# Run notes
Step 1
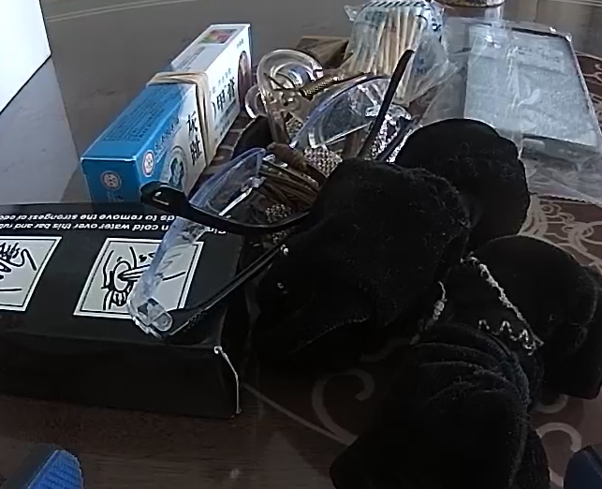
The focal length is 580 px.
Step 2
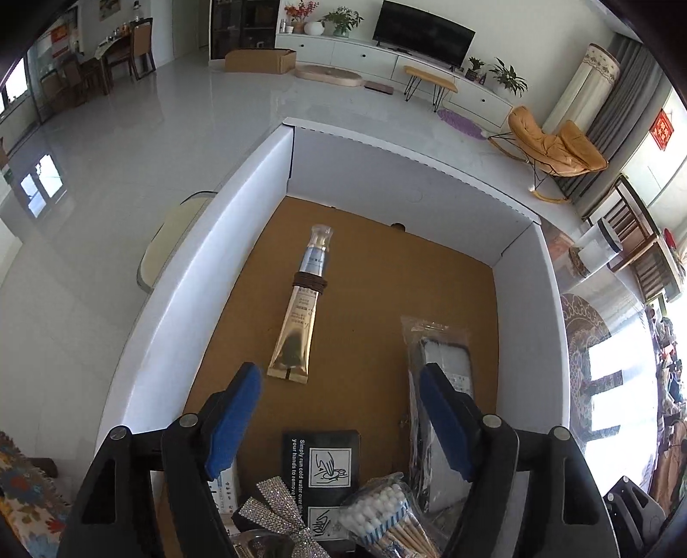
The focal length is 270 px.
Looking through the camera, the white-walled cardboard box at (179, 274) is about 0.135 m away.
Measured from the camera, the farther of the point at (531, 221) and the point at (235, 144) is the point at (235, 144).
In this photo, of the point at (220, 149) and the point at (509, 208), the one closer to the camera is the point at (509, 208).
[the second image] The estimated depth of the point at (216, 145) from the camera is 1.276 m.
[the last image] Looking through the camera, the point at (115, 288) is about 0.775 m away.
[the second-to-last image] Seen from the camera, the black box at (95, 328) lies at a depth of 0.143 m.
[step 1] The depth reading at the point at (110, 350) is 0.141 m.
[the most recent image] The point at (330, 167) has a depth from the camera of 0.267 m.
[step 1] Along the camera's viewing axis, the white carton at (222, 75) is 0.260 m out.
